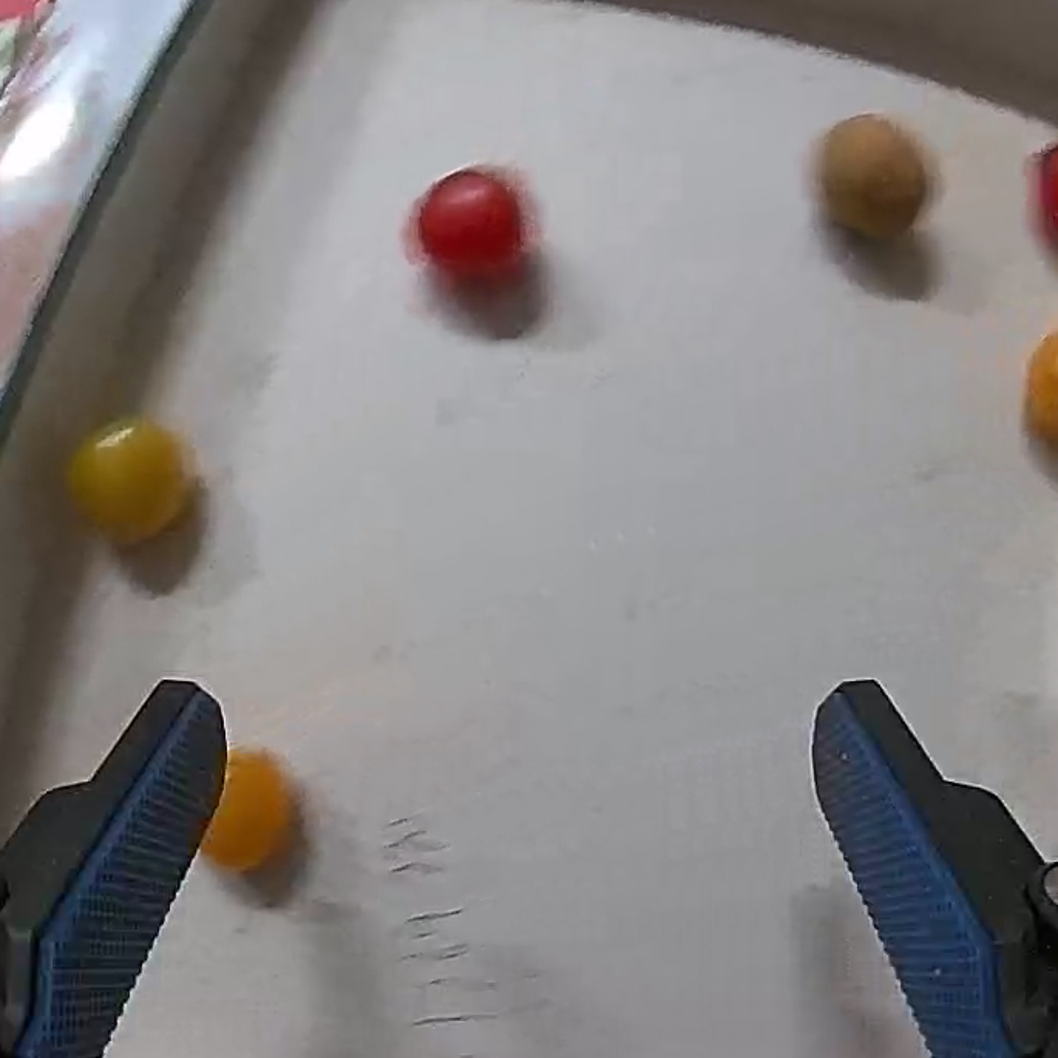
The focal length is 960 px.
Would the left-right distance between the red tomato located at (471, 218) and the brown fruit located at (874, 176) start shrinking if the red tomato located at (471, 218) rolled toward the left of the picture?

no

If the arm carries something sideways from the brown fruit located at (874, 176) to the red tomato located at (471, 218), which direction does it move across the picture, right or left?

left

